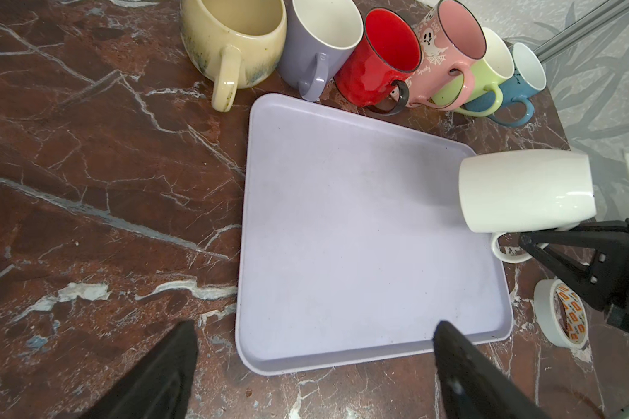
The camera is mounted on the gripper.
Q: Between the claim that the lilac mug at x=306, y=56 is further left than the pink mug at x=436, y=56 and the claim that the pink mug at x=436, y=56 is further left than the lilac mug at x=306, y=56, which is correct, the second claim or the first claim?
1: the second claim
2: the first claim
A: 2
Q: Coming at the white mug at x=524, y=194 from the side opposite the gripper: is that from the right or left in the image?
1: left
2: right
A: 2
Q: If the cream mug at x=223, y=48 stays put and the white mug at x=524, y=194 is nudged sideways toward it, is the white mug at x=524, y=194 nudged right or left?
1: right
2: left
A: 2
